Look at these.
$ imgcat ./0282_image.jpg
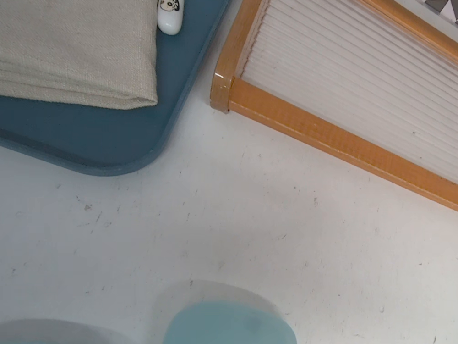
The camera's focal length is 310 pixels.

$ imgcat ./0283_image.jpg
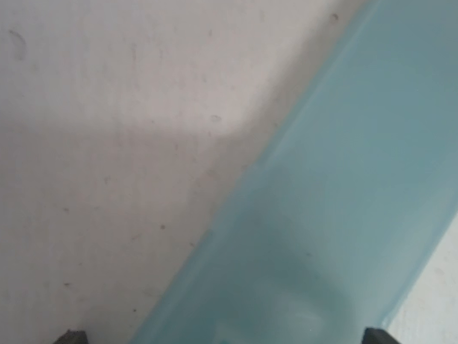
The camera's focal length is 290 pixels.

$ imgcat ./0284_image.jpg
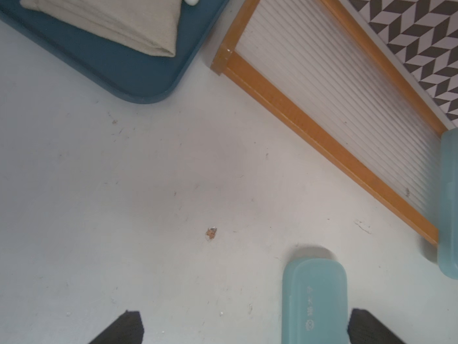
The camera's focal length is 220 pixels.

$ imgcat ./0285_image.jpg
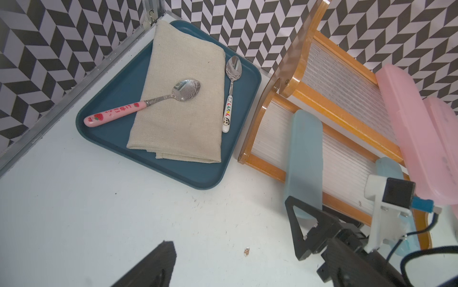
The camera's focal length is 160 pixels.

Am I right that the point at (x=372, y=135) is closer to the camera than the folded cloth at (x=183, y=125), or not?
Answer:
Yes
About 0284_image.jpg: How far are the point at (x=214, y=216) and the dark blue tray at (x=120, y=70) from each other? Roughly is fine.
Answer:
About 144mm
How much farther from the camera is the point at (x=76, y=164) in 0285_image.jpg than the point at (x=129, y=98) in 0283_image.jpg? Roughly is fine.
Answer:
146mm
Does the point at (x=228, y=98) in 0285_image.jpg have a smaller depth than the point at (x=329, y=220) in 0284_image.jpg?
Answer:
No
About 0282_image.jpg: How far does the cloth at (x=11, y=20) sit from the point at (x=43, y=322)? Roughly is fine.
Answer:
About 165mm
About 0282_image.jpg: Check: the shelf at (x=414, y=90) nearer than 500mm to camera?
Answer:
Yes
